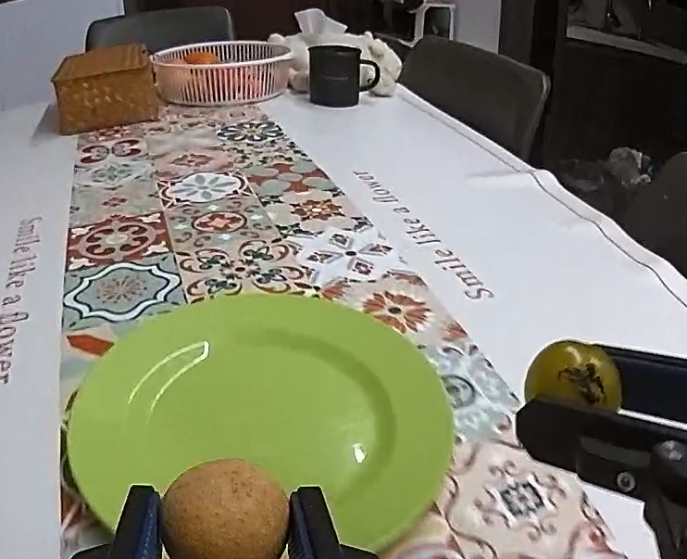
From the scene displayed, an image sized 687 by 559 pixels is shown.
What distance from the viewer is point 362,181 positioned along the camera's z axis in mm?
647

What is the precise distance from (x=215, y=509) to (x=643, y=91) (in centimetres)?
264.4

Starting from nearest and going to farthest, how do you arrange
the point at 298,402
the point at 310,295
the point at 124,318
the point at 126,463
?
1. the point at 126,463
2. the point at 298,402
3. the point at 124,318
4. the point at 310,295

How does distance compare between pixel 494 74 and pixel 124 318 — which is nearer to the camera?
pixel 124 318

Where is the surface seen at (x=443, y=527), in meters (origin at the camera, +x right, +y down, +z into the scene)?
(0.057, 0.125, 0.273)

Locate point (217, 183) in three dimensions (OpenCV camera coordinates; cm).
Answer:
(-13.8, -11.0, 62.2)

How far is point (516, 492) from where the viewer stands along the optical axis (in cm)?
29.5

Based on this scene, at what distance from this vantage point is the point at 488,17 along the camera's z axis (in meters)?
1.897

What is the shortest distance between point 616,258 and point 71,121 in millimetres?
767

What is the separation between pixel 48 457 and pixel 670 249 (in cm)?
61.8

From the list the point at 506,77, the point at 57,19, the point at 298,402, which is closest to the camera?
the point at 298,402

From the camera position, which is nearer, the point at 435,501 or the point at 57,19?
the point at 435,501

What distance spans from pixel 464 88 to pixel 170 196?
1.844ft

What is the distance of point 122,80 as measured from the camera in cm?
79.1

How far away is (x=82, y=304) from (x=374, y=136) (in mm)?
505

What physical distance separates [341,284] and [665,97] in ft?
8.163

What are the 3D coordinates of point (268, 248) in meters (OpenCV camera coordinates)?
(-0.066, -0.027, 0.499)

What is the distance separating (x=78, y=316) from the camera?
1.318ft

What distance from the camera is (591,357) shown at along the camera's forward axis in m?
0.142

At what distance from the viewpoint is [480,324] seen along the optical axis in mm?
428

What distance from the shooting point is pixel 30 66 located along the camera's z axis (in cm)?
159.4

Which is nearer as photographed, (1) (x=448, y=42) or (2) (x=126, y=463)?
(2) (x=126, y=463)

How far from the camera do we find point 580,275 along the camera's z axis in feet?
1.669
